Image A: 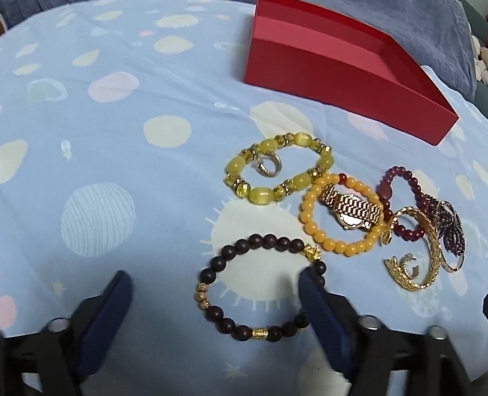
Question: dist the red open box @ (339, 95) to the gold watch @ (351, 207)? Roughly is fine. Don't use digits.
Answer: Twelve centimetres

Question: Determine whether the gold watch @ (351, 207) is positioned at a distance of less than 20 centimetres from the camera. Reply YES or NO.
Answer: YES

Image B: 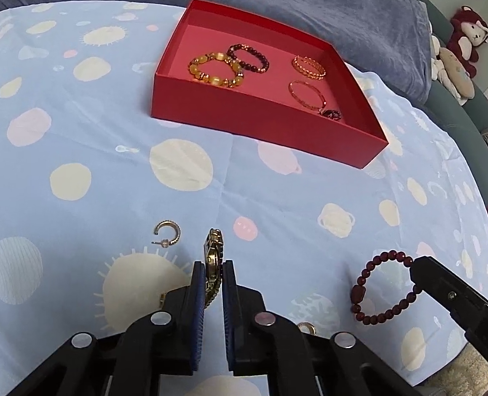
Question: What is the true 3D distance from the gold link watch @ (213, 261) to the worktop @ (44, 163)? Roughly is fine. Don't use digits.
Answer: Sixteen centimetres

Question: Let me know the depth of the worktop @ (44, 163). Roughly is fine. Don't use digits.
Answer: Sixteen centimetres

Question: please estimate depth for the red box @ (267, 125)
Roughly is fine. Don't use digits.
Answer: Twenty-three centimetres

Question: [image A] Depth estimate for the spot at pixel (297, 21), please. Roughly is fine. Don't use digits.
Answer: Thirty-five centimetres

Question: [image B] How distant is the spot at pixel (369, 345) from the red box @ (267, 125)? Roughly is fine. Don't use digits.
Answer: Twenty-two centimetres

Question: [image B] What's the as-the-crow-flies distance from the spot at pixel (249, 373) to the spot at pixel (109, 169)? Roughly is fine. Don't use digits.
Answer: Seventeen centimetres

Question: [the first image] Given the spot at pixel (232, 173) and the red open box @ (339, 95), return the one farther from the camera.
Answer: The red open box @ (339, 95)

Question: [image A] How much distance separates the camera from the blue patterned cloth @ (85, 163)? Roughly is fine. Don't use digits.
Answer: Fifteen centimetres

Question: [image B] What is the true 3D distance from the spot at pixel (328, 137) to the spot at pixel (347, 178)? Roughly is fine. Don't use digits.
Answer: Five centimetres

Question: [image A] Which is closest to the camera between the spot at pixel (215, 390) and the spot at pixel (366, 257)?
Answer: The spot at pixel (215, 390)

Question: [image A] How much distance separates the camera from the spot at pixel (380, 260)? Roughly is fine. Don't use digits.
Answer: Fifteen centimetres

